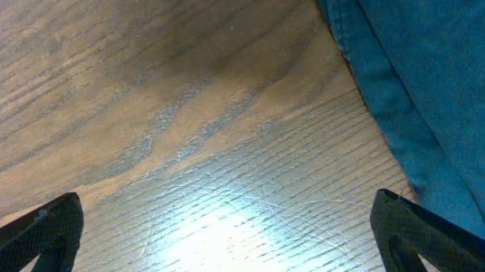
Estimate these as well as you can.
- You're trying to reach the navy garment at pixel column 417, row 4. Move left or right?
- The navy garment? right.
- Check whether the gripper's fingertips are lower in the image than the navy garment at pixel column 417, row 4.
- Yes.
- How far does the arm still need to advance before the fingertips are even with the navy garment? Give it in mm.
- 91mm or so.
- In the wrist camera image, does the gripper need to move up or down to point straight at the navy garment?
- Should be up.
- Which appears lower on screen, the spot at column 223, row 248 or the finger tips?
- In the picture, the spot at column 223, row 248 appears lower than the finger tips.
